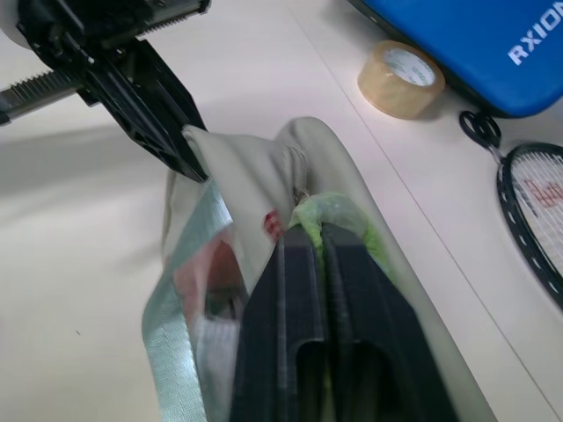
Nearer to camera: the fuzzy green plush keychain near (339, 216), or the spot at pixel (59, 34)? the fuzzy green plush keychain near (339, 216)
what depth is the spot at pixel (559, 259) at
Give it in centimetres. 36.9 centimetres
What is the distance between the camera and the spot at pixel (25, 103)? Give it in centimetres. 15.4 centimetres
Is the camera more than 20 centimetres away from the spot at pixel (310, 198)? no
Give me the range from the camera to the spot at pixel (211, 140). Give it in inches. 5.4 inches
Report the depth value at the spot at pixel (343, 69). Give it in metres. 0.477 metres
